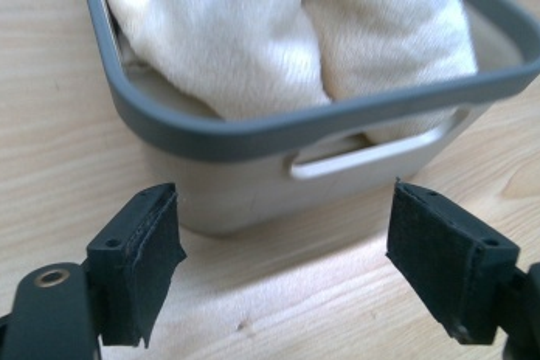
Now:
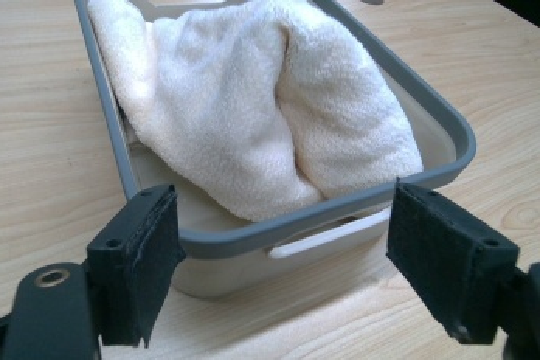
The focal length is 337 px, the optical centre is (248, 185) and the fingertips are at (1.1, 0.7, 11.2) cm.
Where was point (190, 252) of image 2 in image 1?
[191, 153]
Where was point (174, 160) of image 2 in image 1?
[175, 69]
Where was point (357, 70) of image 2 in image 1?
out of view
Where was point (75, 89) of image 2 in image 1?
[63, 8]
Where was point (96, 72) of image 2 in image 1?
out of view
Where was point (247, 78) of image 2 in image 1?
out of view
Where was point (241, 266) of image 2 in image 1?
[254, 187]
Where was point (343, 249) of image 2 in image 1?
[373, 184]
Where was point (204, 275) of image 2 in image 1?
[208, 196]
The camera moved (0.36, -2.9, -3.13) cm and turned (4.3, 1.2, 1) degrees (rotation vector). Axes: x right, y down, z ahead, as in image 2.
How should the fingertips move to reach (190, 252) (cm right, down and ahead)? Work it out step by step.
Same point in image 1: (191, 153)
Lens distortion: small
With the camera's turn undone = (191, 153) rotated by (-4.3, -1.2, -1) degrees = (184, 179)
Parallax in y = 179 - 252 = -73 px
Pixels from centre = 179 - 185 = -6 px
Depth = (focal length * move down - pixels from centre * move ahead) / parallax = (337 * (-2.9) - (-6) * (-3.13)) / (-73) = (-977.3 - 18.78) / (-73) = -996.08 / (-73) = 13.6 cm
Right of the camera = (x - centre x) * depth / focal length = (190 - 248) * 13.6 / 337 = -2.3 cm
Down from the camera = (y - centre y) * depth / focal length = (252 - 185) * 13.6 / 337 = 2.7 cm
From the fingertips = (right, down, depth) - fingertips = (-2.3, 2.7, 13.6) - (1.1, 0.7, 11.2) = (-3.4, 2.0, 2.4) cm
If I closed now, would that point be between the fingertips? no
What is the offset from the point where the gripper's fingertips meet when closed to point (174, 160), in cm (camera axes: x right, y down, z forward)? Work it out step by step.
Same point in image 1: (175, 69)
Lens distortion: small
With the camera's turn undone = (175, 69) rotated by (-4.3, -1.2, -1) degrees = (168, 97)
Parallax in y = 97 - 160 = -63 px
Pixels from centre = 97 - 185 = -88 px
Depth = (focal length * move down - pixels from centre * move ahead) / parallax = (337 * (-2.9) - (-88) * (-3.13)) / (-63) = (-977.3 - 275.44) / (-63) = -1252.74 / (-63) = 19.9 cm
Right of the camera = (x - centre x) * depth / focal length = (174 - 248) * 19.9 / 337 = -4.4 cm
Down from the camera = (y - centre y) * depth / focal length = (160 - 185) * 19.9 / 337 = -1.5 cm
From the fingertips = (right, down, depth) - fingertips = (-4.4, -1.5, 19.9) - (1.1, 0.7, 11.2) = (-5.5, -2.2, 8.7) cm
If I closed now, would that point be between the fingertips? no
